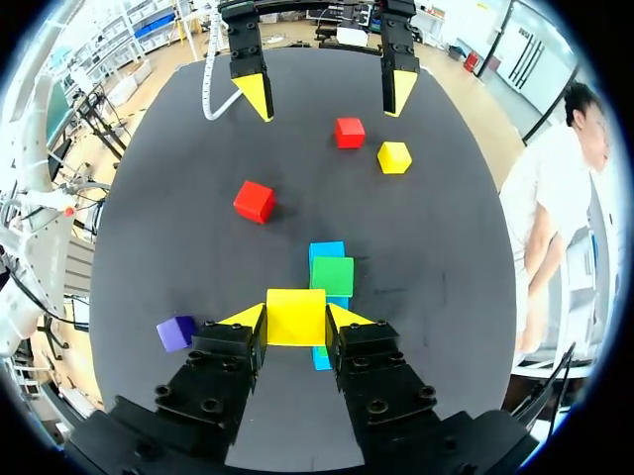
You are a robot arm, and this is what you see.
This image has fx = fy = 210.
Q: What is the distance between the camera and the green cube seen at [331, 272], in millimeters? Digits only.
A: 149
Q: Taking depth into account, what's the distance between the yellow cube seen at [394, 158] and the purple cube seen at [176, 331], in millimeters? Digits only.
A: 297
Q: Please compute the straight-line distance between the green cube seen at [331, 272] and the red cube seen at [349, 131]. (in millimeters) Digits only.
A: 178
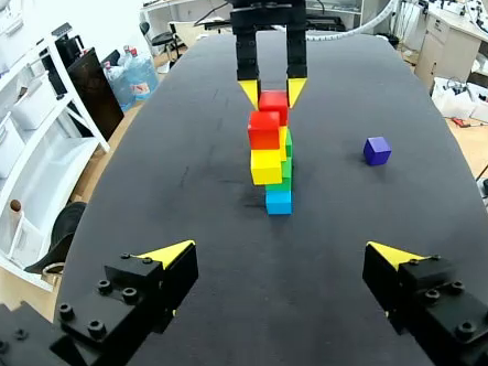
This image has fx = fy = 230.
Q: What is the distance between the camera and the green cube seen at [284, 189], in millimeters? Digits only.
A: 272
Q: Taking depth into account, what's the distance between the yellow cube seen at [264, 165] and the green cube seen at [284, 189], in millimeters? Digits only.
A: 53
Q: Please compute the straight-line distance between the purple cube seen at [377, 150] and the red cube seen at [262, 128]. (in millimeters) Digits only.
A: 184
